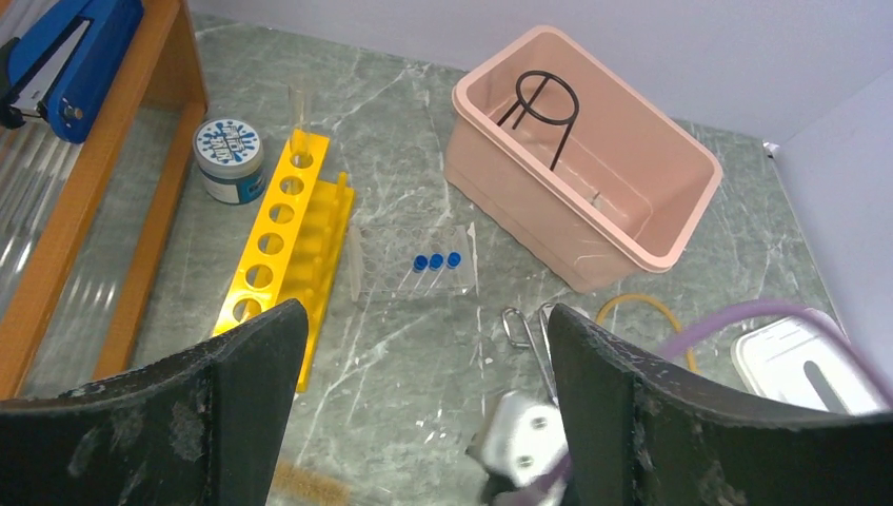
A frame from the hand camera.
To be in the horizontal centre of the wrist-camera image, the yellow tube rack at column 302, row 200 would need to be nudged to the right.
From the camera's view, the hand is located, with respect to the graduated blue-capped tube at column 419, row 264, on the right.
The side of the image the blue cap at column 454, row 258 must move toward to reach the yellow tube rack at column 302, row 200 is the left.
